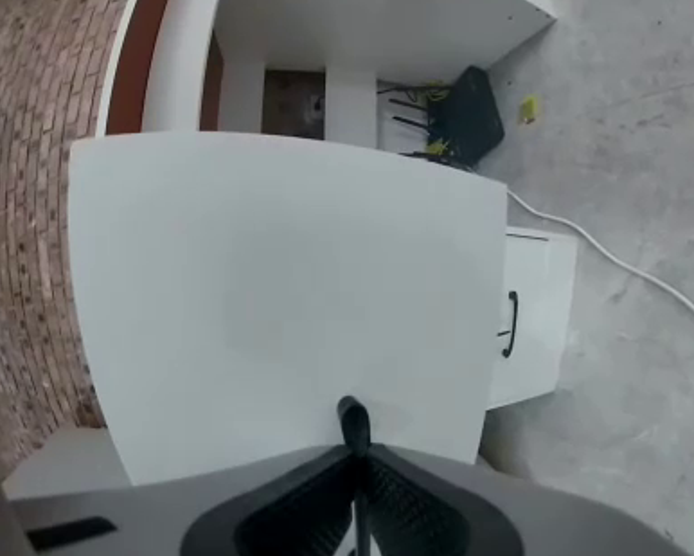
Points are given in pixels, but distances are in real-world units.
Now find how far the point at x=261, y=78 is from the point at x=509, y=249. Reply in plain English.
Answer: That's roughly 76.3cm.
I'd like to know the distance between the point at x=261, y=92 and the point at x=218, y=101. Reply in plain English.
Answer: About 11.8cm apart.
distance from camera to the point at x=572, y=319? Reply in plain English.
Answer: 42.6cm from the camera.
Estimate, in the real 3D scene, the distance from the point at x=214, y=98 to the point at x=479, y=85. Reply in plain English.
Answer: They're about 69.1cm apart.
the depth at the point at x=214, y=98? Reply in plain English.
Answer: 61.9cm, roughly.
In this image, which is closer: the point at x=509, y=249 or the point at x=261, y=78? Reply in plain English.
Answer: The point at x=509, y=249.
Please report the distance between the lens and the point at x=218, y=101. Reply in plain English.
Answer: Its depth is about 65.0cm.
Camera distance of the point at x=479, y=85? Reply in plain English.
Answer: Depth: 63.2cm.
